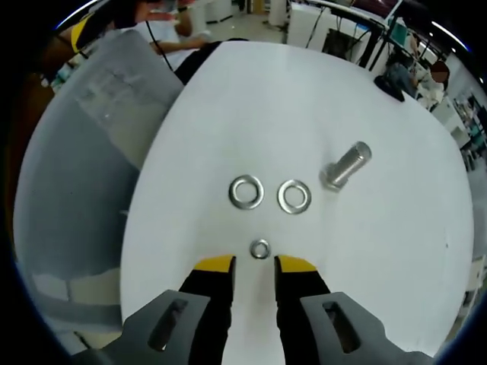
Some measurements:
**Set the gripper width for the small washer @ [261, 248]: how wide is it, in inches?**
0.8 in.

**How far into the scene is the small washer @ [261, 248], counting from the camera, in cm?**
14.4 cm.

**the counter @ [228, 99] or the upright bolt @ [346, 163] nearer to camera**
The upright bolt.

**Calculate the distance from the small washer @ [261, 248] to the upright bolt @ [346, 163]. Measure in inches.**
4.3 in.

